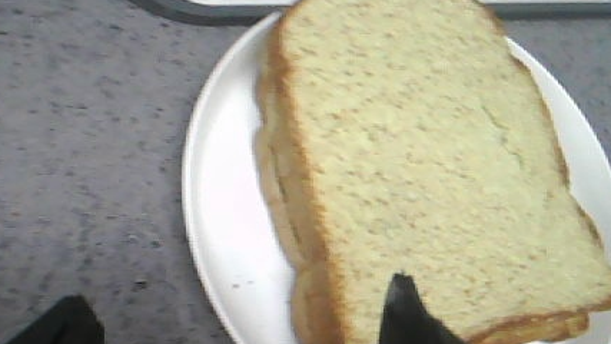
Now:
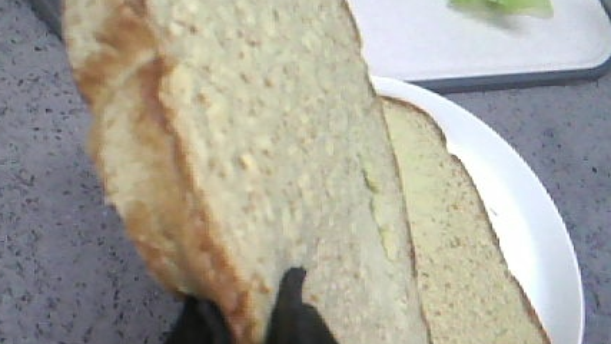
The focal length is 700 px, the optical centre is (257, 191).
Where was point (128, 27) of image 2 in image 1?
moved
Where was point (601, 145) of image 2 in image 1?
out of view
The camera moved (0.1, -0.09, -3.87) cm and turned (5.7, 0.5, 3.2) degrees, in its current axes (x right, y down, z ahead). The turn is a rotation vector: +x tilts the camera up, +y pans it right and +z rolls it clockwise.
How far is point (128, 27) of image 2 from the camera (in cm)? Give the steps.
In image 1: it moved, so can't triangulate
Depth ~ 11.0 cm
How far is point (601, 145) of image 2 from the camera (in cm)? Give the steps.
In image 1: out of view, so can't triangulate
Depth ~ 40.5 cm
